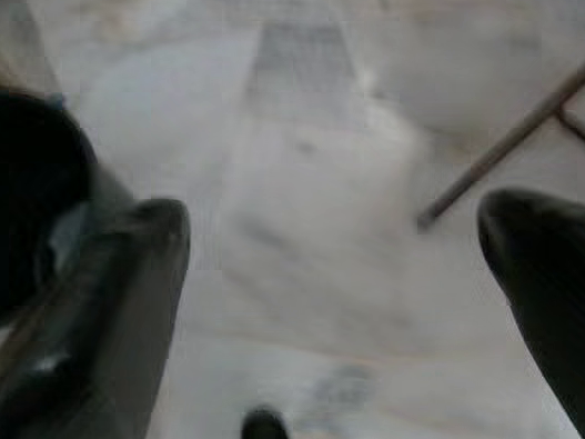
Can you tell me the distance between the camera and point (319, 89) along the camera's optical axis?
2.780ft

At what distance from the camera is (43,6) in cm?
91.0

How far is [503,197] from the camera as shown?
9.0 cm

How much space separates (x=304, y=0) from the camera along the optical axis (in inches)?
35.12

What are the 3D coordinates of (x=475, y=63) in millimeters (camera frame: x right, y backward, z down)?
(349, -853, -297)

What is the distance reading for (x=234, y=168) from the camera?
2.677ft

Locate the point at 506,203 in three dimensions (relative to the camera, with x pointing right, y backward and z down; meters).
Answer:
(0.042, -0.088, -0.003)

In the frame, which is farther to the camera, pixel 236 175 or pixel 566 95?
pixel 236 175

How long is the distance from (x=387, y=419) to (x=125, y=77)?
2.511 ft

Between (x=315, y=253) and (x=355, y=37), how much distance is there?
43.5 centimetres

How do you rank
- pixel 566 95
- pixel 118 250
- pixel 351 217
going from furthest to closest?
1. pixel 351 217
2. pixel 566 95
3. pixel 118 250

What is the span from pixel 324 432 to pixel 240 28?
2.438ft

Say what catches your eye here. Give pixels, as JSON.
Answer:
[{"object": "thin table leg", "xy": [526, 127]}]

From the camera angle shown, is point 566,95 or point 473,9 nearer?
point 566,95

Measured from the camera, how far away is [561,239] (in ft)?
0.23

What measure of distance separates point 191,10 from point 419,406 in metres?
0.83

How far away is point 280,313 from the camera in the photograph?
2.393 feet

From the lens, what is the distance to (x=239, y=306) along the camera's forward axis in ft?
2.42
